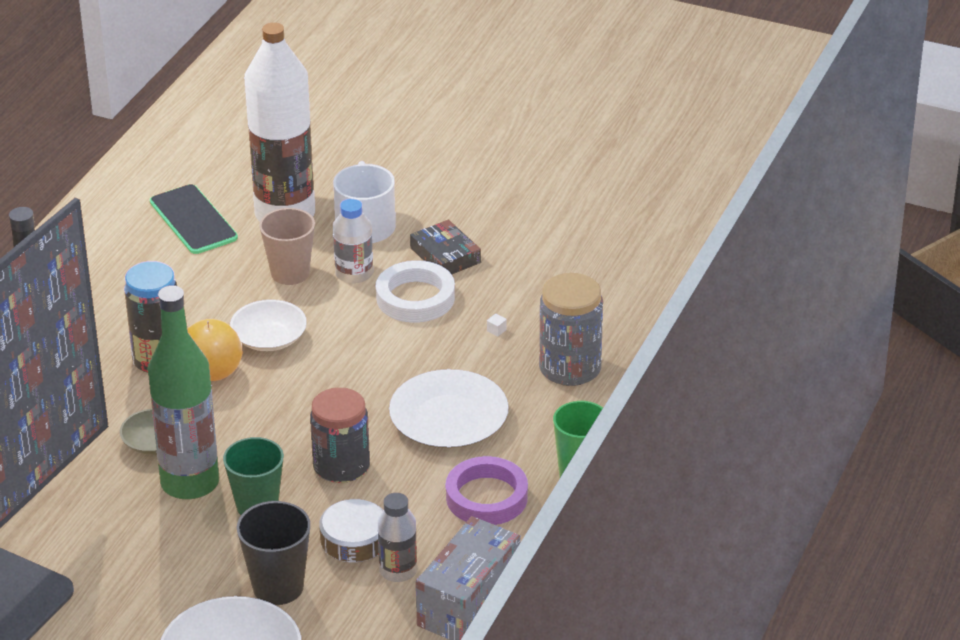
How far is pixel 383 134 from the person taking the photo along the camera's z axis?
12.944ft

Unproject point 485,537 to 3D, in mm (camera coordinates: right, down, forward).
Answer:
(7, 261, 3138)

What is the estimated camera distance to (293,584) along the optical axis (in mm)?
3141

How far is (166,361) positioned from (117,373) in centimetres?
33.6

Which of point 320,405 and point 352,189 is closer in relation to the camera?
point 320,405

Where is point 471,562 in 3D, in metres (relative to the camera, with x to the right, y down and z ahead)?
(-0.010, 0.288, 3.105)

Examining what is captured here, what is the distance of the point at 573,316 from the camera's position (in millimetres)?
3403

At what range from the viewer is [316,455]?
10.869ft

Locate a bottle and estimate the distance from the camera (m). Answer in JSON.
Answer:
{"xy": [397, 539], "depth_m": 3.144}

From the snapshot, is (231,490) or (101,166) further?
(101,166)

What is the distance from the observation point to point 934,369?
459.8 cm

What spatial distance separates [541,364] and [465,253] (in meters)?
0.259

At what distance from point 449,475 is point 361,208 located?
1.568 feet

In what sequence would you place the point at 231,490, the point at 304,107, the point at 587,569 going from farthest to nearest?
the point at 304,107
the point at 231,490
the point at 587,569

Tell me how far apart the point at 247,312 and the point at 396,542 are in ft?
1.824

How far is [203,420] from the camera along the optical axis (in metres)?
3.242

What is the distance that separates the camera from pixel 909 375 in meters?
4.585

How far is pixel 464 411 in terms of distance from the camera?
343.3cm
